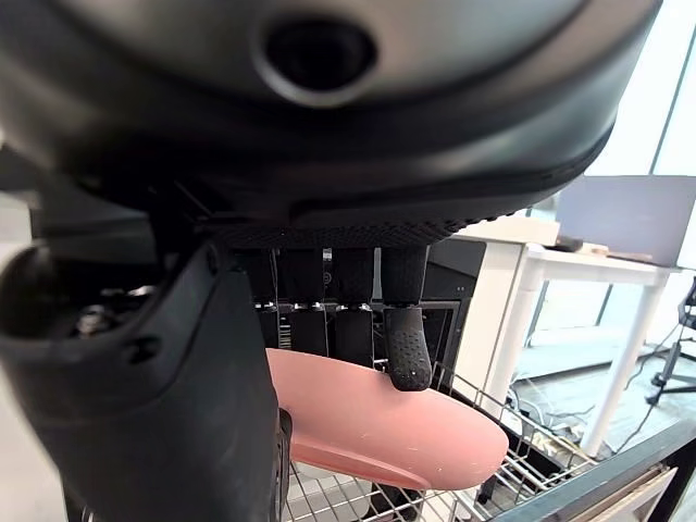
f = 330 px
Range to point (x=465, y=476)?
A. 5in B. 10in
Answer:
A.
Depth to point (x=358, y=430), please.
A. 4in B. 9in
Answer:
A.
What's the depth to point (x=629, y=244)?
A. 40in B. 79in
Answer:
A.
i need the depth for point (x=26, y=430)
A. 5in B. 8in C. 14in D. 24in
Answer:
C.
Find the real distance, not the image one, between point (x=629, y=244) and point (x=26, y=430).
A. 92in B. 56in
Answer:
B.
